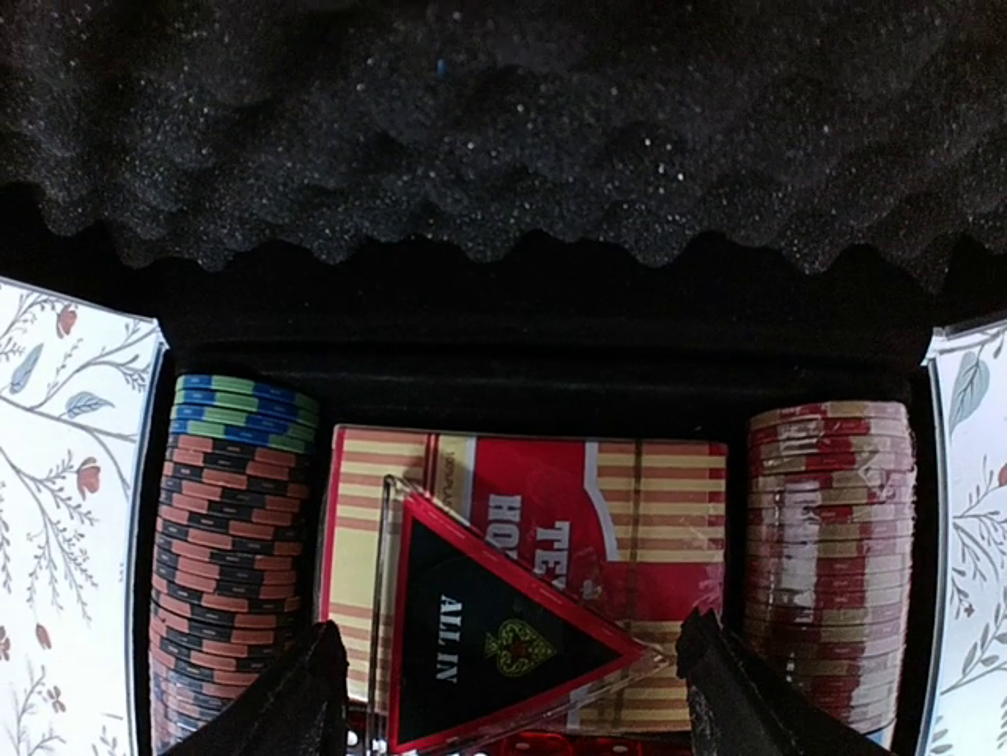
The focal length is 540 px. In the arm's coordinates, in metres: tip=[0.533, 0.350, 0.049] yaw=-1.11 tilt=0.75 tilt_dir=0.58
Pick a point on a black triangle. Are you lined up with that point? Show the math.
Black triangle: at (494, 646)
Going straight down, the gripper lands at: (517, 642)
Offset right in the image: about -0.005 m
Offset up in the image: about -0.001 m
Image right, in the arm's axes = (cos(yaw), sin(yaw)) = (cos(-1.11), sin(-1.11)) = (0.445, -0.896)
Image up, in the arm's axes = (-sin(yaw), cos(yaw)) = (0.896, 0.445)
Move = offset right * image right + offset up * image up = -0.005 * (0.445, -0.896) + (-0.001) * (0.896, 0.445) = (-0.003, 0.004) m
Goal = tip + move = (0.533, 0.350) + (-0.003, 0.004) = (0.530, 0.354) m
Distance to move = sqrt((-0.003)^2 + 0.004^2) = 0.005 m
Lined up (within 0.02 m)? 0.005 < 0.02, so yes
